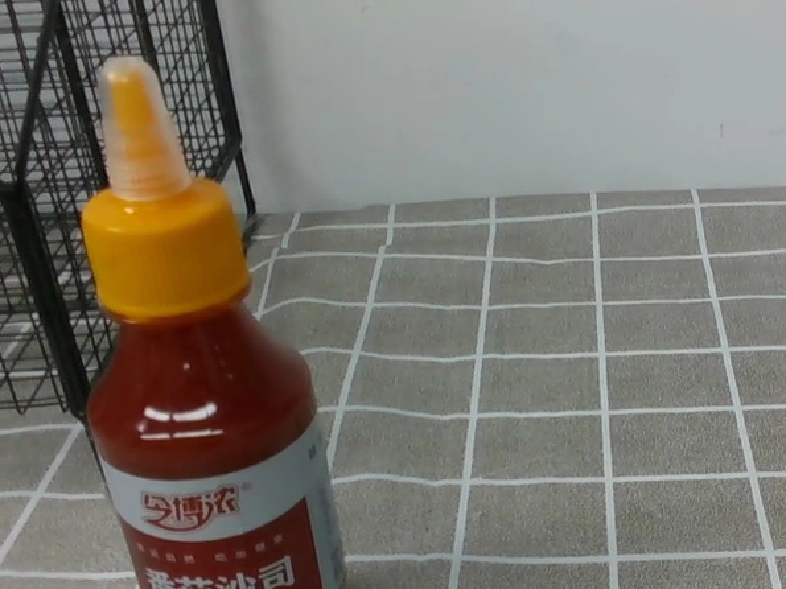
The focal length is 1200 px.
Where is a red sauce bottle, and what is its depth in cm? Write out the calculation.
Pixel: (201, 403)
Edges: (90, 429), (305, 363)
Apparent size = √((305 − 90)² + (429 − 363)²) = 225 px
Actual size ≈ 5.1 cm
Distance = focal length × actual size / apparent size = 1200 × 5.1 / 225 = 27.2 cm
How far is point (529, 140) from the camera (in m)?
0.580
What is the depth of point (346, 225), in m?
0.575
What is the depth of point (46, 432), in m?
0.444
